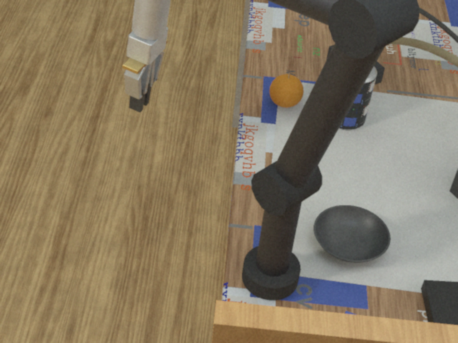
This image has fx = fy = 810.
### i need the depth for the bowl at (351, 234)
approx. 1.22 meters

### Need the farther of the spot at pixel (432, 332) and the spot at pixel (162, 33) from the camera.
the spot at pixel (162, 33)

### Estimate the distance from the camera to the spot at pixel (164, 174).
approx. 2.40 meters

### Estimate the camera's range to the spot at pixel (296, 216).
approx. 1.04 meters

### I need to know which of the spot at pixel (138, 316) and the spot at pixel (371, 251) is farther from the camera.
the spot at pixel (138, 316)

### How far apart are the spot at pixel (138, 316) and the bowl at (351, 234) in real space, point to point?
approx. 0.93 meters

### The spot at pixel (371, 251) and the spot at pixel (296, 216): distance?
approx. 0.21 meters

